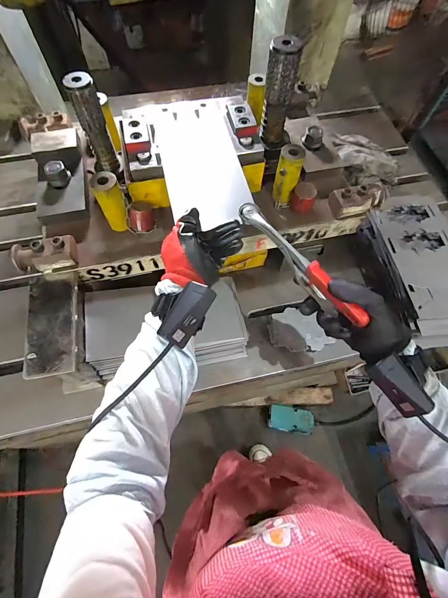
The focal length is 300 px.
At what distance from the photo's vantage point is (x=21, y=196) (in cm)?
75.7

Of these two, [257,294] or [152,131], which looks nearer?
[152,131]

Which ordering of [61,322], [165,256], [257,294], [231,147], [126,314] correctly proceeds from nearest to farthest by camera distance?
[165,256] < [61,322] < [231,147] < [126,314] < [257,294]

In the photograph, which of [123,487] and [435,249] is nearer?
[123,487]

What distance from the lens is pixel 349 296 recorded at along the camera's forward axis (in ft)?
1.07

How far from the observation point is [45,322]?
0.45 meters

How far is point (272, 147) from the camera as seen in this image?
0.56 m

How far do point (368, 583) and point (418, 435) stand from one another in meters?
0.18

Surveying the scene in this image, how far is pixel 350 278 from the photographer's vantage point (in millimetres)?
666

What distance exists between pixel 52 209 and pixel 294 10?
2.569ft

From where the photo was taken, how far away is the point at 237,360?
0.55m

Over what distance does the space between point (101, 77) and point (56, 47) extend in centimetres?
65.7

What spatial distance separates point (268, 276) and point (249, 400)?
2.834 ft

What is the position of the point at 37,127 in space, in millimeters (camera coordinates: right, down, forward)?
(-376, -345, 603)

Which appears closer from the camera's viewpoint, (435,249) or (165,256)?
(165,256)

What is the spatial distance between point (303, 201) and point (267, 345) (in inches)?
10.67

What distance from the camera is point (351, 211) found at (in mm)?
522

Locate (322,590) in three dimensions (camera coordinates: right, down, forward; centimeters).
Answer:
(6.7, 20.0, 20.5)

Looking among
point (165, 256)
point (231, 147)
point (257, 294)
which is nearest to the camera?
point (165, 256)

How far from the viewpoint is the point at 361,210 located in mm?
523

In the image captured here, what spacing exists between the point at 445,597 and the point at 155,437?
10.06 inches

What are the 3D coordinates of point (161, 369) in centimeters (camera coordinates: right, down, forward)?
(-6.7, 7.5, 32.0)

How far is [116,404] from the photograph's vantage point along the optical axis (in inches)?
11.97
